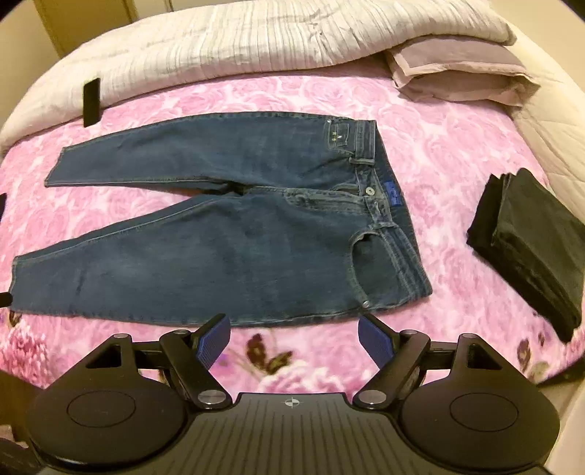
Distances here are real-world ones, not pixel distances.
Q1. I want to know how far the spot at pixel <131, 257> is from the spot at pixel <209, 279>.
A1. Approximately 17.2 cm

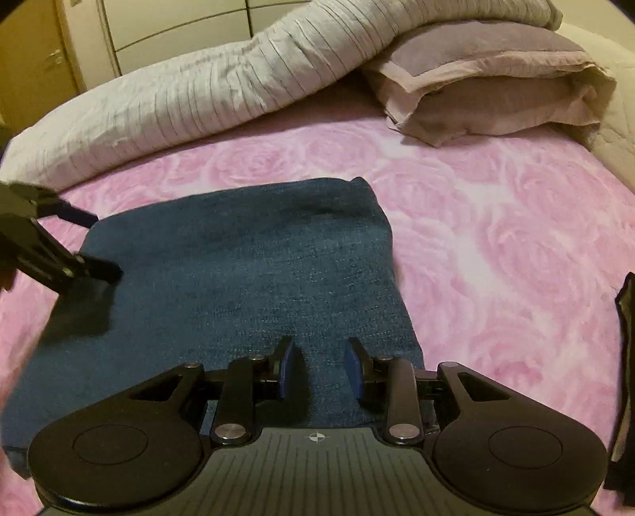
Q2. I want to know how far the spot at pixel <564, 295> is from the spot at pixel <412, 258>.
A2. Approximately 14.0 cm

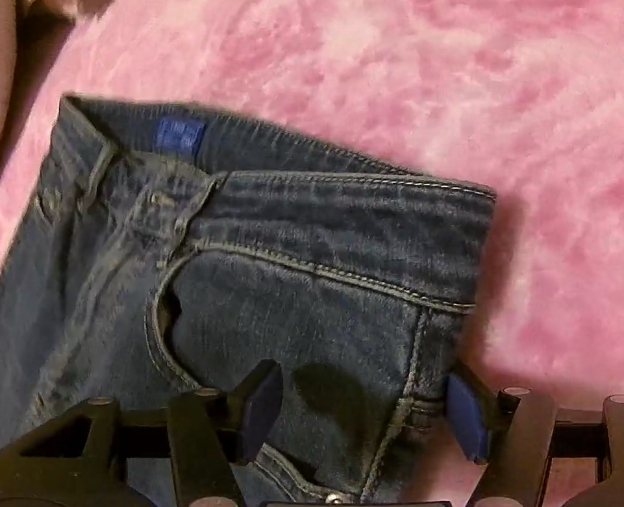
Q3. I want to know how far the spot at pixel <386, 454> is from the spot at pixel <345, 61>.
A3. Approximately 16.9 cm

